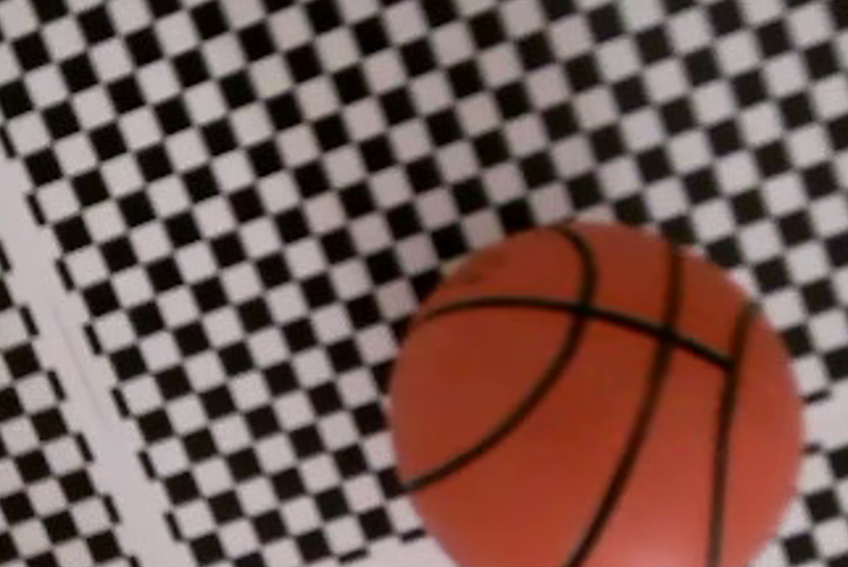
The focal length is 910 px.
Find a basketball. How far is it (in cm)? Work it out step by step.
Location: (599, 420)
Endpoints: (391, 423), (801, 423)
Size in pixels = 801 - 391 = 410 px
Real size ≈ 5.7 cm
Distance from the camera = focal length · real size / size in pixels = 910 · 5.7 / 410 = 12.7 cm
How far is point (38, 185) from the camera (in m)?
0.174
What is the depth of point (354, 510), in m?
0.185
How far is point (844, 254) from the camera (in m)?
0.171
